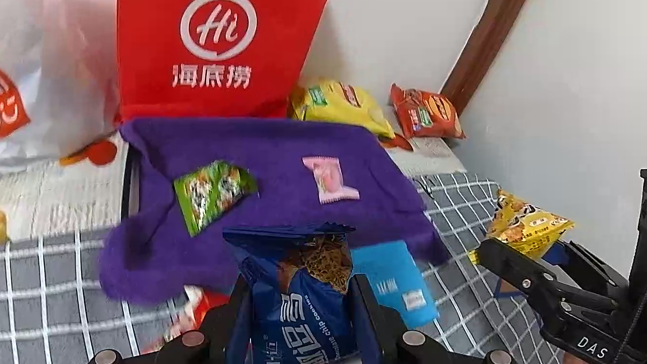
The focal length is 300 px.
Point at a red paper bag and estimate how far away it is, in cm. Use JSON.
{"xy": [220, 24], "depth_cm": 27.3}
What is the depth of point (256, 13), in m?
0.274
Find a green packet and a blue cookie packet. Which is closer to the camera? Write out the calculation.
Green packet: pixel (213, 194), depth ≈ 28.4 cm
Blue cookie packet: pixel (302, 324), depth ≈ 10.1 cm
Comparison: 10.1 < 28.4
Answer: blue cookie packet
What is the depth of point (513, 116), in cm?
53.3
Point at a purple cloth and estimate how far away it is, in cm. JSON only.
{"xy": [268, 160], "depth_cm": 37.9}
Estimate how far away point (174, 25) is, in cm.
25.4
